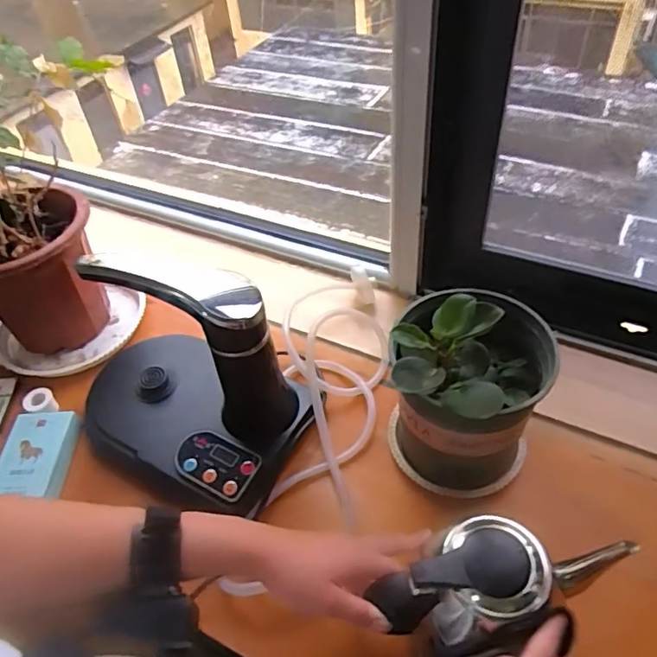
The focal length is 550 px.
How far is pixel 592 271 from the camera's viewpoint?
70.9 cm

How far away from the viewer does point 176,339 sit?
0.724 meters

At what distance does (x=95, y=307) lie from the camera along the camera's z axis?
770 mm

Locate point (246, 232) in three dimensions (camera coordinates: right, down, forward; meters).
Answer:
(-0.131, -0.153, 0.891)

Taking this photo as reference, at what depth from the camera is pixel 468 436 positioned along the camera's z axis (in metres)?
0.505

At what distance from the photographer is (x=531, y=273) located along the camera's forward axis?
0.738 meters

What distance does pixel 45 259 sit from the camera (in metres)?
0.657

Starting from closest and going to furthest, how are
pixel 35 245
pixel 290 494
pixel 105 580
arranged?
pixel 105 580 → pixel 290 494 → pixel 35 245

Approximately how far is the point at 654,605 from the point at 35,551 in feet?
1.736

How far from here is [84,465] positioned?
675 mm

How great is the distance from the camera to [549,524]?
572 mm

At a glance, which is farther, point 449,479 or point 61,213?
point 61,213

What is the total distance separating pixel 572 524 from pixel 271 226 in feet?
1.961

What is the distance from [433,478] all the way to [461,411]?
0.159 metres

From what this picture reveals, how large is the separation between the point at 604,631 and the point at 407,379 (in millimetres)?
300

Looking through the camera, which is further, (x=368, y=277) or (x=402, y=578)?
(x=368, y=277)

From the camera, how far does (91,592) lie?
15.55 inches

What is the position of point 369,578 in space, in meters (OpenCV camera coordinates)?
(0.033, 0.199, 0.442)

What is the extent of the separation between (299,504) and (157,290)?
0.281m

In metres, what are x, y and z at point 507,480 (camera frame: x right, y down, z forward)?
(0.188, 0.160, 0.585)

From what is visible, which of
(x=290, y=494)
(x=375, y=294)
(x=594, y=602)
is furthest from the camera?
(x=375, y=294)

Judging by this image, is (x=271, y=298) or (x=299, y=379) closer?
(x=299, y=379)

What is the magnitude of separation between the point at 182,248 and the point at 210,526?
1.928 feet
